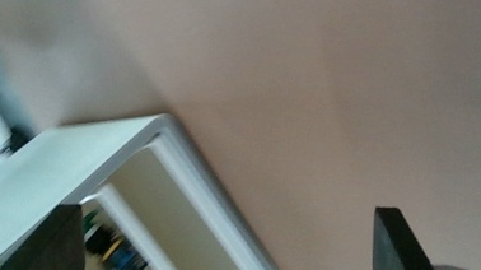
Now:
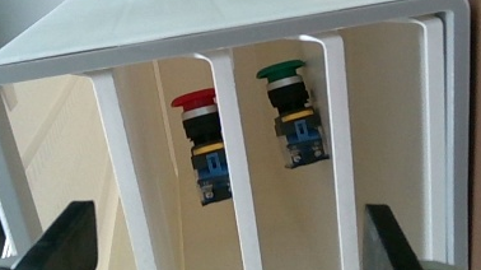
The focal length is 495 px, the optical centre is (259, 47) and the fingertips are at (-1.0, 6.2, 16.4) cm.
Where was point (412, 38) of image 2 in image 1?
[153, 156]
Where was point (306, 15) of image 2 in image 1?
[80, 185]
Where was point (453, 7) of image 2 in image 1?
[164, 124]
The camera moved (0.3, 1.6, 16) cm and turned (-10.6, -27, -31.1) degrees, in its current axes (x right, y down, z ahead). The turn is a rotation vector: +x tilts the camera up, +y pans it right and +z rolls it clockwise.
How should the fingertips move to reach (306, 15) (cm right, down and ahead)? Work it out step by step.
In image 1: (80, 185)
Lens distortion: small
Corrected for the turn = (80, 185) rotated by (10.6, 27, 31.1) degrees = (294, 45)
Parallax in y = 45 - 15 = 30 px
Pixels from centre = 45 - 47 = -2 px
Depth = (focal length * move down - pixels from centre * move ahead) / parallax = (495 * 1.6 - (-2) * 16) / 30 = (792 - (-32)) / 30 = 824 / 30 = 27.5 cm
Right of the camera = (x - centre x) * depth / focal length = (306 - 259) * 27.5 / 495 = 2.6 cm
Down from the camera = (y - centre y) * depth / focal length = (15 - 47) * 27.5 / 495 = -1.8 cm
From the fingertips = (right, down, depth) - fingertips = (2.6, -1.8, 27.5) - (-1.0, 6.2, 16.4) = (3.6, -8.0, 11.1) cm
If I closed now, would that point be between the fingertips? no
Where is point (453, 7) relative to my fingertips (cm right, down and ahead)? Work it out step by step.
In image 1: (164, 124)
Lens distortion: small
Corrected for the turn = (164, 124) rotated by (10.6, 27, 31.1) degrees = (389, 38)
Parallax in x = 389 - 453 = -64 px
Pixels from centre = 389 - 259 = 130 px
Depth = (focal length * move right - pixels from centre * move ahead) / parallax = (495 * 0.3 - 130 * 16) / (-64) = (148.5 - 2080) / (-64) = -1931.5 / (-64) = 30.2 cm
Right of the camera = (x - centre x) * depth / focal length = (453 - 259) * 30.2 / 495 = 11.8 cm
Down from the camera = (y - centre y) * depth / focal length = (7 - 47) * 30.2 / 495 = -2.4 cm
From the fingertips = (right, down, depth) - fingertips = (11.8, -2.4, 30.2) - (-1.0, 6.2, 16.4) = (12.8, -8.6, 13.8) cm
If I closed now, would that point be between the fingertips? no
